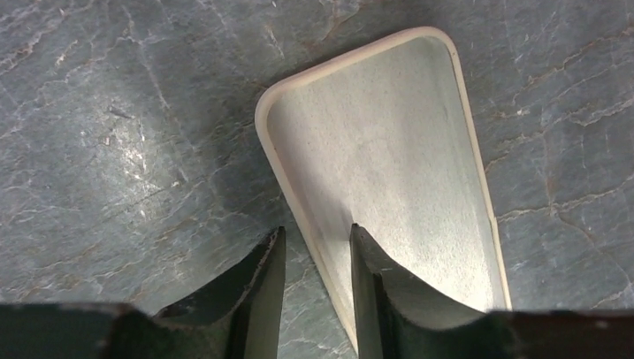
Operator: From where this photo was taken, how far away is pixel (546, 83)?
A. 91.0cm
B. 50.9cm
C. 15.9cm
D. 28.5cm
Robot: C.
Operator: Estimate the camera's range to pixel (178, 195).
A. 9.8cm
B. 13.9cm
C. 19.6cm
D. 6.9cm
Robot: B.
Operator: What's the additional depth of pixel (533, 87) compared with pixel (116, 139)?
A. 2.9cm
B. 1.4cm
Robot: A.
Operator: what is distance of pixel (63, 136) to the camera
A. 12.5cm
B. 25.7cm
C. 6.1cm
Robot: A.
